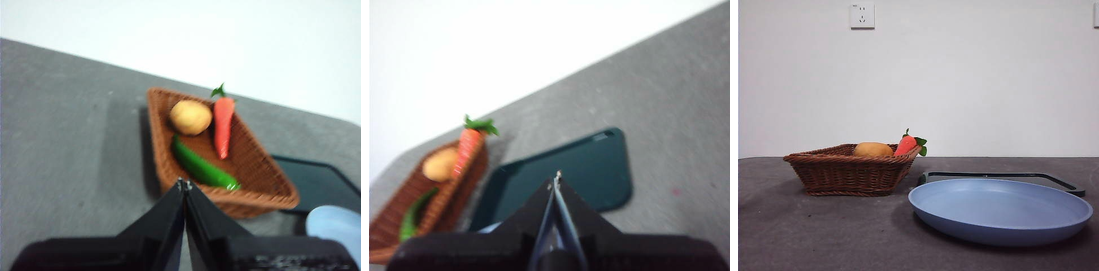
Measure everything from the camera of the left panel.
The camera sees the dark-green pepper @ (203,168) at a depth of 37 centimetres.
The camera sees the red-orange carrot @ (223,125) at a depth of 49 centimetres.
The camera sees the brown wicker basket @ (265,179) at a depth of 39 centimetres.
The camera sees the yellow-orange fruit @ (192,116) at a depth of 45 centimetres.
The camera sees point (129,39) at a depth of 69 centimetres.
